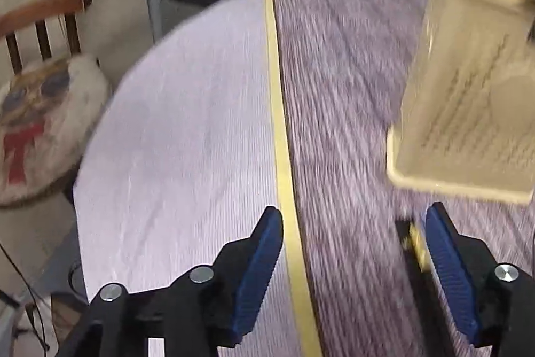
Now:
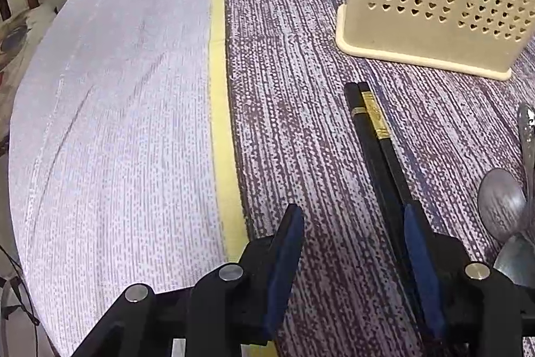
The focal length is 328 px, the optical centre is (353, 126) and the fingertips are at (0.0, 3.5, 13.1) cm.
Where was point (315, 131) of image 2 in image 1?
[372, 259]
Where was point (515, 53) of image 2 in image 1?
out of view
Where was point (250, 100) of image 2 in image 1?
[316, 227]
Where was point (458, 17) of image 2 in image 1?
[493, 157]
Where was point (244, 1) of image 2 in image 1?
[303, 119]
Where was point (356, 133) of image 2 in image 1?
[404, 264]
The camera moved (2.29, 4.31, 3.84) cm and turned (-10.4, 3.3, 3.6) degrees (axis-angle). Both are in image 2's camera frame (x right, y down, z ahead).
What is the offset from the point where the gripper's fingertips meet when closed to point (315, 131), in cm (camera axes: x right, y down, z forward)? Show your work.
In image 1: (372, 259)
Lens distortion: too large to triangulate
Depth by eye ≈ 16.4 cm
Right of the camera = (x - centre x) · depth / focal length = (315 - 353) · 16.4 / 328 = -1.9 cm
Down from the camera = (y - centre y) · depth / focal length = (131 - 126) · 16.4 / 328 = 0.2 cm
From the fingertips = (right, down, depth) - fingertips = (-1.9, 0.2, 16.4) - (0.0, 3.5, 13.1) = (-1.9, -3.3, 3.3) cm
Would the fingertips close on that exact spot? no
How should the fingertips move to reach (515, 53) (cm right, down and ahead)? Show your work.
In image 1: out of view, so can't triangulate
Depth by eye ≈ 20.4 cm
Right of the camera ≈ 11.2 cm
Down from the camera ≈ -5.0 cm
From the fingertips = (right, down, depth) - fingertips = (11.2, -5.0, 20.4) - (0.0, 3.5, 13.1) = (11.2, -8.5, 7.3) cm
Would the fingertips close on that exact spot? no
